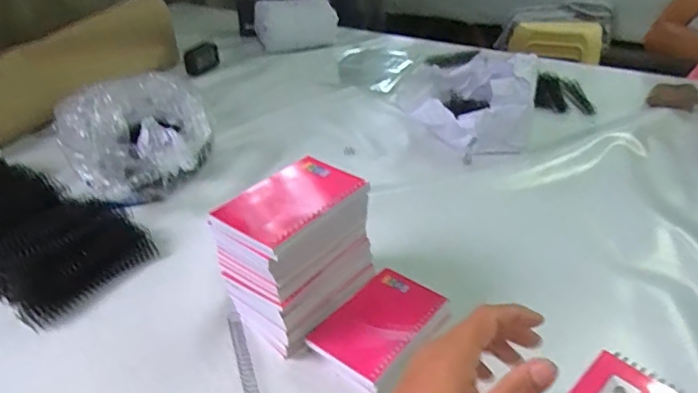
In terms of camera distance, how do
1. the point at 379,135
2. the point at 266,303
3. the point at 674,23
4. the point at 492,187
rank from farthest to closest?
the point at 674,23 > the point at 379,135 > the point at 492,187 > the point at 266,303

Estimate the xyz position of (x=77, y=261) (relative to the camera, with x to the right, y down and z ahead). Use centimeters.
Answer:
(-30.7, 7.3, 58.0)

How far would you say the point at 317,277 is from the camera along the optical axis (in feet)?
1.583

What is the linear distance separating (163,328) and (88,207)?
0.682 ft

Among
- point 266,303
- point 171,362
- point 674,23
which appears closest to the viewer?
point 266,303

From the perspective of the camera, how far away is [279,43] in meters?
1.222

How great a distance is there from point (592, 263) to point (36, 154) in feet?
2.819

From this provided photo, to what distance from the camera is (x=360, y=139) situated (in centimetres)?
88.1

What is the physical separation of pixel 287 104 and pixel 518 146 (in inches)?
17.32

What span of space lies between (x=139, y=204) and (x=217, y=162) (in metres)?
0.171

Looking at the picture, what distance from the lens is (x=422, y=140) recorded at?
87.5cm

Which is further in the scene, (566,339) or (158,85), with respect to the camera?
(158,85)

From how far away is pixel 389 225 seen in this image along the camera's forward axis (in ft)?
2.212

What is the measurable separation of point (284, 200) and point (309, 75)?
2.281ft

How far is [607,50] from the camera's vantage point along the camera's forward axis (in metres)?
2.131

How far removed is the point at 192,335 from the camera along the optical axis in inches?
21.60

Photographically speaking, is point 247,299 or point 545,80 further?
point 545,80

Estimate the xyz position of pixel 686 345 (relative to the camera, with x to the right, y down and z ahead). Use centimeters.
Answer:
(33.9, 15.0, 51.6)

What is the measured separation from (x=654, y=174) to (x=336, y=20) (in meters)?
0.782

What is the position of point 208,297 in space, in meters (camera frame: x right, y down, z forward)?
(-0.152, 0.109, 0.557)

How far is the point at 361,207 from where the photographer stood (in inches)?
20.05

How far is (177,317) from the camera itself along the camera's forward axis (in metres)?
0.556

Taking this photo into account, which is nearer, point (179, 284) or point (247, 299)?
point (247, 299)
